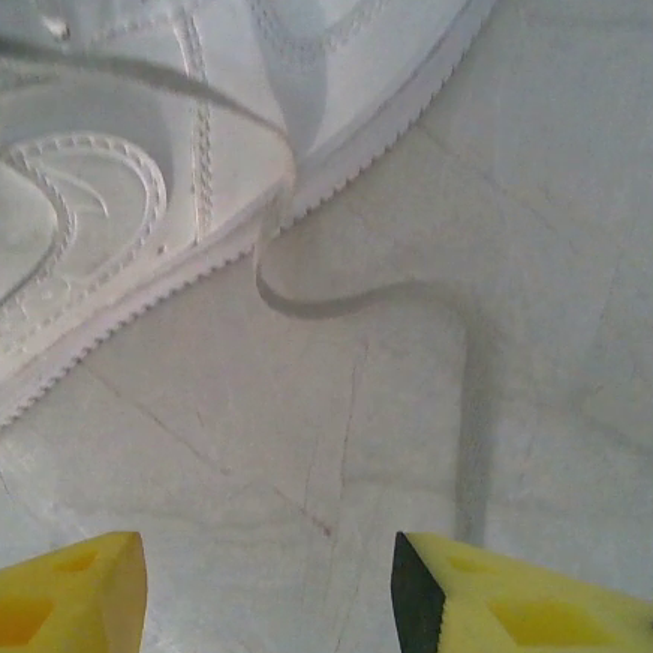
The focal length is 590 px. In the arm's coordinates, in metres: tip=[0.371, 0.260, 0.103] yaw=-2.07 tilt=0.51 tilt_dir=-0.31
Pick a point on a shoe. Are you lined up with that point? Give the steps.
Shoe: pixel (26, 159)
Going straight down, the gripper lands at: (298, 469)
Offset right in the picture ~ -0.046 m
Offset up in the picture ~ 0.070 m
Picture right, in the arm's axes = (cos(yaw), sin(yaw)) = (cos(-2.07), sin(-2.07)) = (-0.479, -0.878)
Picture up, in the arm's axes = (-sin(yaw), cos(yaw)) = (0.878, -0.479)
Move = offset right * picture right + offset up * picture up = -0.046 * (-0.479, -0.878) + 0.070 * (0.878, -0.479) = (0.083, 0.007) m
Target = tip + move = (0.371, 0.260) + (0.083, 0.007) = (0.454, 0.267) m
Distance to move = sqrt(0.083**2 + 0.007**2) = 0.083 m
Lined up (within 0.02 m)? 0.083 >= 0.02, so no
